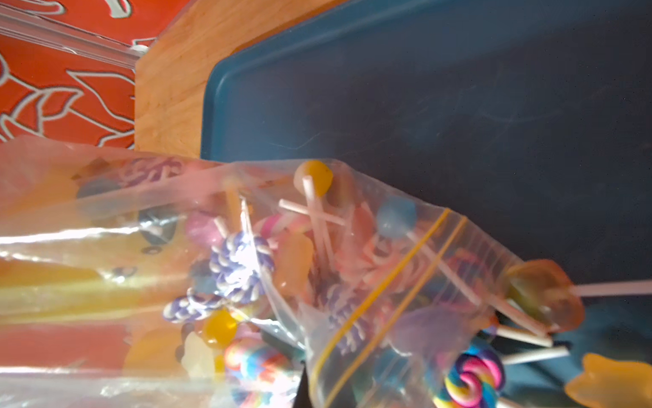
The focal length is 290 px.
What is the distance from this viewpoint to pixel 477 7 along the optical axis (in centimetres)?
11.6

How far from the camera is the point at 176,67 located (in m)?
0.391

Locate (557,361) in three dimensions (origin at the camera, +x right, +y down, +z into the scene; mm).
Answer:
(79, 50, 98)

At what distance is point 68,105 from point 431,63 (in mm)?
673

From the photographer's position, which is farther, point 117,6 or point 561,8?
point 117,6

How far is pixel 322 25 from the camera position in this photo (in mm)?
179

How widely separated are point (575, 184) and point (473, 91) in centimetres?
4.9

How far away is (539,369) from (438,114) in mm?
100

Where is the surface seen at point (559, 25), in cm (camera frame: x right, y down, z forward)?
(8.0, -5.7, 9.7)

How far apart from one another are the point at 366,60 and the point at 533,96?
3.29 inches

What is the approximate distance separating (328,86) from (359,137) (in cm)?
4.1

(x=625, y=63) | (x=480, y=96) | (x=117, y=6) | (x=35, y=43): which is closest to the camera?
(x=625, y=63)

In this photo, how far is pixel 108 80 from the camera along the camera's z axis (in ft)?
1.846

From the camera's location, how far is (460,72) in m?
0.121

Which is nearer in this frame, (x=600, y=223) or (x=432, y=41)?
(x=600, y=223)

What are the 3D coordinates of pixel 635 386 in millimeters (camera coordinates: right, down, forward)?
(88, 48, 82)

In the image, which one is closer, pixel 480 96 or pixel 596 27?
pixel 596 27

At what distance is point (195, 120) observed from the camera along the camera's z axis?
34.3cm

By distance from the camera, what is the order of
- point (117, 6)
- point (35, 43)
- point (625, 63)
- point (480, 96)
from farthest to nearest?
point (35, 43) → point (117, 6) → point (480, 96) → point (625, 63)

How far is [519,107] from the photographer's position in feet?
0.349

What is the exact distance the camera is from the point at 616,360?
0.089m

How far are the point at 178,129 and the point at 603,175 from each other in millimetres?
420

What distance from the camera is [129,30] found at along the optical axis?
0.485 meters
